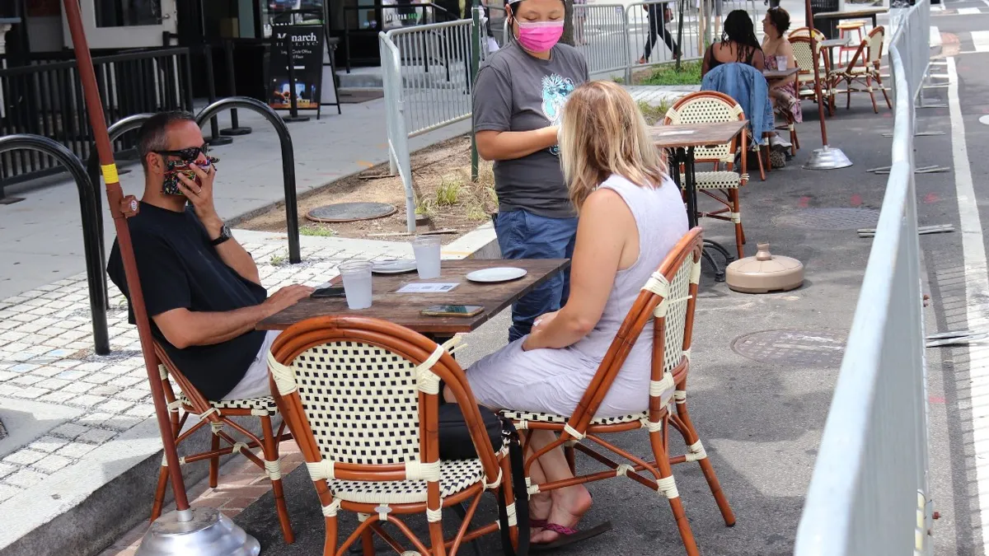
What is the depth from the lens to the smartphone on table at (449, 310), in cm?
352.1
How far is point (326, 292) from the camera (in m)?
4.016
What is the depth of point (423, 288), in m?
3.941
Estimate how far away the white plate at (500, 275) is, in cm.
402.7
